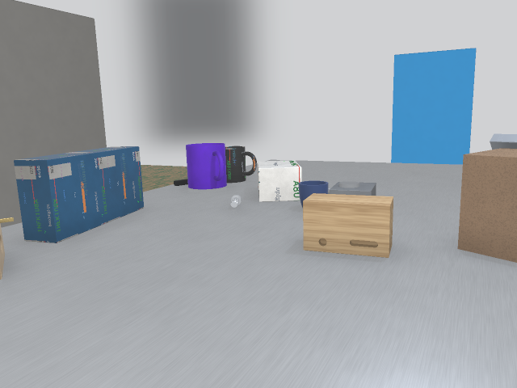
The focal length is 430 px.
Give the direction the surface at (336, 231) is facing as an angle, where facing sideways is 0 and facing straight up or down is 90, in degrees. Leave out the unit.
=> 0
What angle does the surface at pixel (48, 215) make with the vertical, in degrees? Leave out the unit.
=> 0
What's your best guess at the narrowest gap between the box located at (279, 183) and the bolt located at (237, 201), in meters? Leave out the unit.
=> 0.037
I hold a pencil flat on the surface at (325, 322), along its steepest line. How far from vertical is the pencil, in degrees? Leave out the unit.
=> 90
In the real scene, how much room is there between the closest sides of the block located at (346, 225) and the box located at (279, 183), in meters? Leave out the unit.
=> 0.244
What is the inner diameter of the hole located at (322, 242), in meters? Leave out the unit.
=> 0.010
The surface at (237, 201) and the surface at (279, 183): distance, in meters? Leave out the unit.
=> 0.095
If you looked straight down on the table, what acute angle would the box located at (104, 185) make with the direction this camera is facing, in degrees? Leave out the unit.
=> 17
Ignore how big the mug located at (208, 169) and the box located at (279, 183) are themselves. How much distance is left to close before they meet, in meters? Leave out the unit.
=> 0.074
